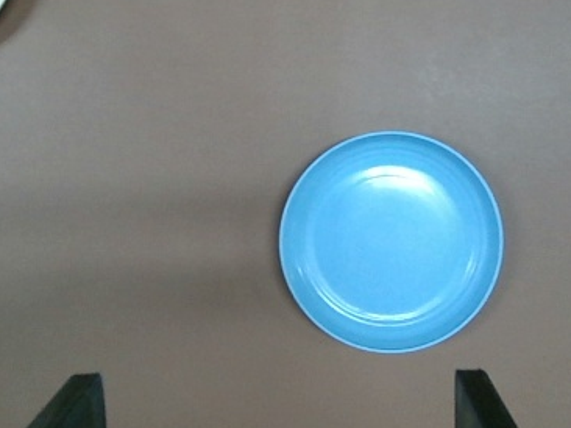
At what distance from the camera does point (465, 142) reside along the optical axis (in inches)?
21.26

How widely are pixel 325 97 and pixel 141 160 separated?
0.182 metres

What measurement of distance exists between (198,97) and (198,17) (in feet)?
0.242

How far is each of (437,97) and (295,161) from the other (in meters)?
0.143

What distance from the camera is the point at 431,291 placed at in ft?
1.807

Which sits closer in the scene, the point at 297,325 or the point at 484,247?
the point at 484,247

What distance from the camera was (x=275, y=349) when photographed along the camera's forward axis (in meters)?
0.580

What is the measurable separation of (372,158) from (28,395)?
0.400 m

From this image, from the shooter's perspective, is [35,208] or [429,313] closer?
[429,313]

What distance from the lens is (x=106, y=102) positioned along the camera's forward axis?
0.569 m

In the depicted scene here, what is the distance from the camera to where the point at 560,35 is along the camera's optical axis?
52.0cm

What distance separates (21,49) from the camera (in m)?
0.571

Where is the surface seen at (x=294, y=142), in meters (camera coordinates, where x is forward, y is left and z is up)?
(0.555, -0.008, 0.066)

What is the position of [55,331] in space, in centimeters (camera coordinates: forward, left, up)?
(60.0, 21.9, -11.1)

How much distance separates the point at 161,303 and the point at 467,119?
33.2 centimetres

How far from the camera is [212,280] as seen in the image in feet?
1.896

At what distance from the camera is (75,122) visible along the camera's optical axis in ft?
1.883

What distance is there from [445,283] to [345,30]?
0.248 metres

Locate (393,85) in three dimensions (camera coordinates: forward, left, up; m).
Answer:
(0.541, -0.099, 0.118)

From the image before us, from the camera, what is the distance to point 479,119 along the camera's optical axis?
21.12 inches
